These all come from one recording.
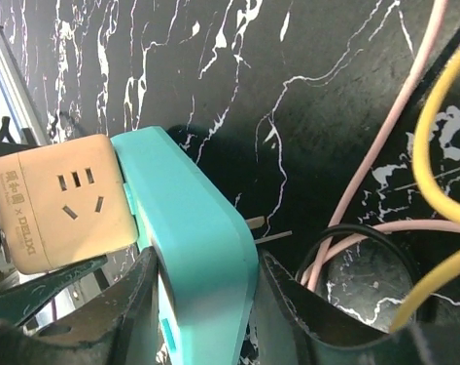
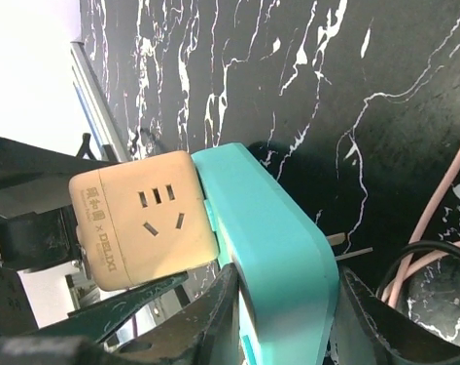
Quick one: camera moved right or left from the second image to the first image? right
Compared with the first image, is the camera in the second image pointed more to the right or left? left
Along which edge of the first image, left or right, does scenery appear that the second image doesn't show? right
